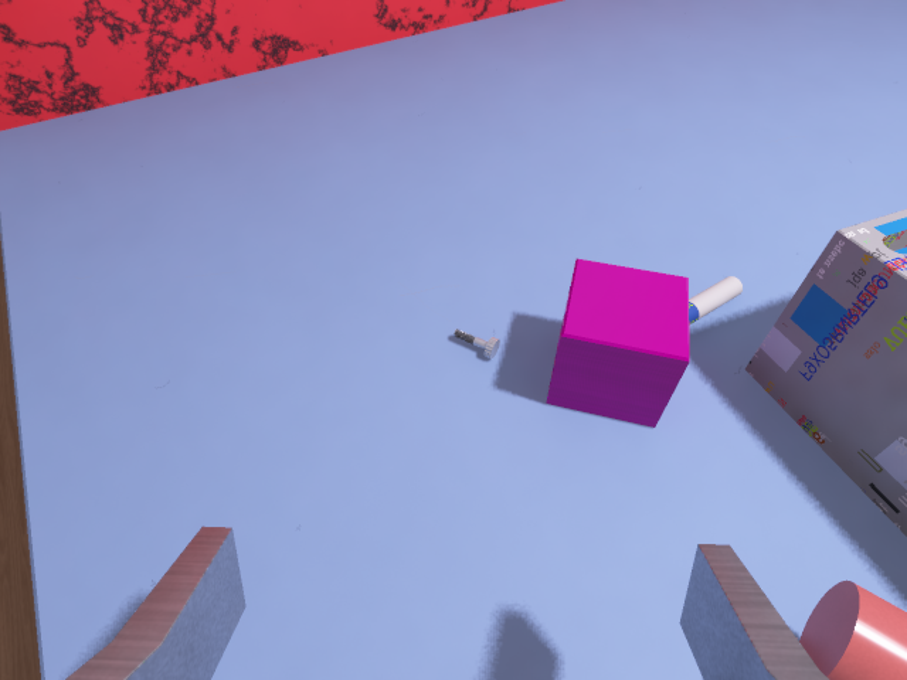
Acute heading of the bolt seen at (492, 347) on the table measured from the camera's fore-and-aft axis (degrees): 60
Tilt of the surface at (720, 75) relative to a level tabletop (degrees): 0
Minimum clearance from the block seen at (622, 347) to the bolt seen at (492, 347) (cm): 2.5
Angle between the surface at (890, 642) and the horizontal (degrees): 5
